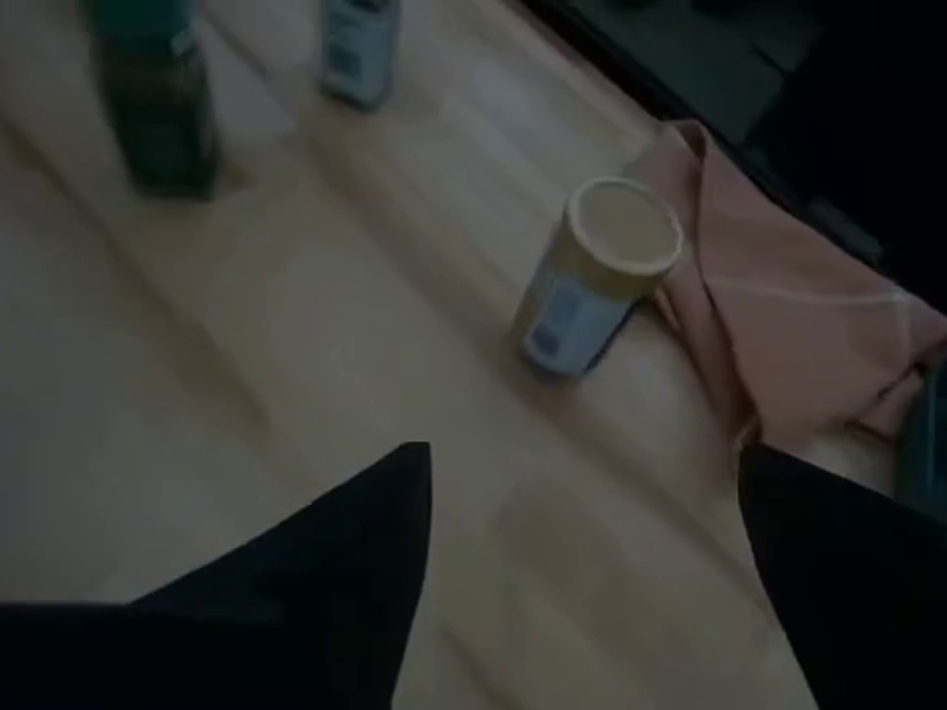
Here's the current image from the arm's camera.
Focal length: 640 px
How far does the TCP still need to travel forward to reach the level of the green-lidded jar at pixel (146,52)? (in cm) 22.2 cm.
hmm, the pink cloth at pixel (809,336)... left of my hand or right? Right.
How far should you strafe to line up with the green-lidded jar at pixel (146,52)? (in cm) Left by 18.8 cm.
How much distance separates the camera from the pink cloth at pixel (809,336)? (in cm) 42.9 cm.
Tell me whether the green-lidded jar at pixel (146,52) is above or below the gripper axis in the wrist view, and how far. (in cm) Up by 8.5 cm.
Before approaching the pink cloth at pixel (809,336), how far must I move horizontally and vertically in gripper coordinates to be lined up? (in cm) Right by 17.2 cm, down by 8.1 cm.
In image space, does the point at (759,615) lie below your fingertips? Yes.
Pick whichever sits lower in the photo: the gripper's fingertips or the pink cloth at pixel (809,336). The gripper's fingertips.
